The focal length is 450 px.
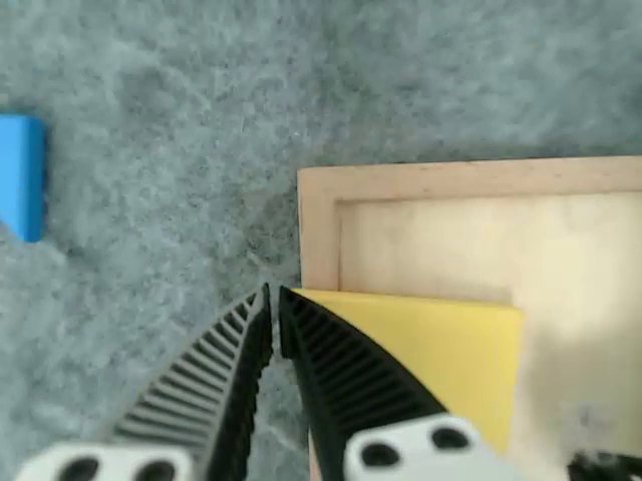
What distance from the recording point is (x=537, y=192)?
0.136 metres

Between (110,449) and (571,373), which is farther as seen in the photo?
(571,373)

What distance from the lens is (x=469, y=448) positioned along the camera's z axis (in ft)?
0.240

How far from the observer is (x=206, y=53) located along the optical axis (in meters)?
0.138

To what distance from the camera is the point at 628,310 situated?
0.141m

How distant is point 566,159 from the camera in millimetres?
134

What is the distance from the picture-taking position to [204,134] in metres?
0.138

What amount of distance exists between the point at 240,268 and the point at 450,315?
64mm

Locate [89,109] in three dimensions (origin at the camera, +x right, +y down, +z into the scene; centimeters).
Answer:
(-6.9, -4.0, 13.7)

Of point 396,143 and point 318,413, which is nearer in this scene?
point 318,413

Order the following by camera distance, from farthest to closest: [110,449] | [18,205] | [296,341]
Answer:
[18,205]
[296,341]
[110,449]

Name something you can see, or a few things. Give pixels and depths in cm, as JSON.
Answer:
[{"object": "tray", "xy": [318, 190], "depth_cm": 13.1}]

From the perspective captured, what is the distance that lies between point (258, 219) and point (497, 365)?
0.082 m

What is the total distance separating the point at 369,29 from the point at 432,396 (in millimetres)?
109

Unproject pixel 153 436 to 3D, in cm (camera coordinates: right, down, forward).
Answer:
(-2.8, 3.3, 7.7)

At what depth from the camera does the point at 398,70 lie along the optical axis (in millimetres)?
140

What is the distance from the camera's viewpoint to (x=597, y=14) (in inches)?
5.61

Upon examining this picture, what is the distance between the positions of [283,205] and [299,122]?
26 mm
